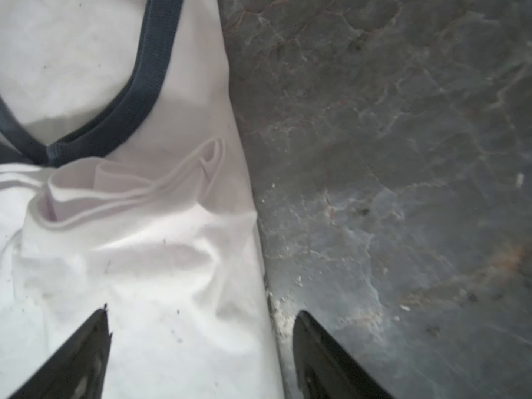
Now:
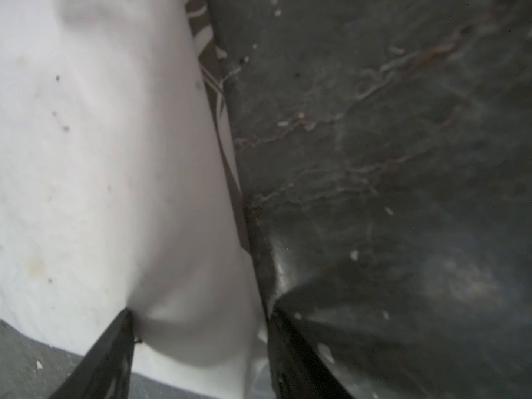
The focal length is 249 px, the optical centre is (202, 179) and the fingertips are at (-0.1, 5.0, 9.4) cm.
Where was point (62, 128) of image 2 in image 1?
[177, 340]
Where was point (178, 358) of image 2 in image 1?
out of view
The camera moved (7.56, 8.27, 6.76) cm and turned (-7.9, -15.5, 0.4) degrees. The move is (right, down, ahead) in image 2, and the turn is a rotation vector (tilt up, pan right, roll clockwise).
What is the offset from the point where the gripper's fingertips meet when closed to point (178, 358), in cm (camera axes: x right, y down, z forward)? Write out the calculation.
Match in image 1: out of view, so can't triangulate
Depth by eye ~ 9.0 cm
Right of the camera ~ -0.9 cm
Down from the camera ~ 6.1 cm
Offset = (right, down, depth) - fingertips = (-0.9, 6.1, 9.0) - (-0.1, 5.0, 9.4) = (-0.8, 1.1, -0.4) cm
If I closed now, would that point be between the fingertips? yes
